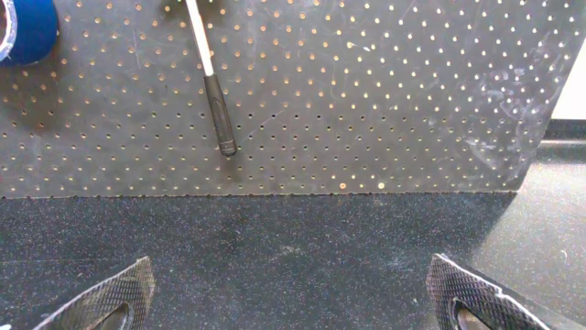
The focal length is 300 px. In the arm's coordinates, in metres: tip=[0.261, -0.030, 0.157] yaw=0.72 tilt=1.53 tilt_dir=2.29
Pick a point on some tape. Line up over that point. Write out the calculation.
Tape: at (22, 27)
Spot straight below the gripper: below the image
Offset right in the image ≈ -0.225 m
Offset up in the image ≈ 0.191 m
Image right, in the arm's axes = (cos(yaw), sin(yaw)) = (cos(0.72), sin(0.72)) = (0.752, 0.659)
Image up, in the arm's axes = (-sin(yaw), cos(yaw)) = (-0.659, 0.752)
Move = offset right × image right + offset up × image up = -0.225 × (0.752, 0.659) + 0.191 × (-0.659, 0.752) = (-0.295, -0.005) m
Target = tip + move = (0.261, -0.030) + (-0.295, -0.005) = (-0.034, -0.035) m
Distance to move = √((-0.295)² + (-0.005)²) = 0.295 m
Lined up to begin with (within 0.02 m)? 0.295 ≥ 0.02, so no
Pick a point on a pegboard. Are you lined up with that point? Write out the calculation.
Pegboard: at (413, 101)
Spot straight below the gripper: below the image
Offset right in the image ≈ 0.138 m
Offset up in the image ≈ 0.273 m
Image right, in the arm's axes = (cos(yaw), sin(yaw)) = (cos(0.72), sin(0.72)) = (0.752, 0.659)
Image up, in the arm's axes = (-sin(yaw), cos(yaw)) = (-0.659, 0.752)
Move = offset right × image right + offset up × image up = 0.138 × (0.752, 0.659) + 0.273 × (-0.659, 0.752) = (-0.076, 0.296) m
Target = tip + move = (0.261, -0.030) + (-0.076, 0.296) = (0.185, 0.266) m
Distance to move = √((-0.076)² + 0.296²) = 0.306 m
Lined up (within 0.02 m)? 0.306 ≥ 0.02, so no
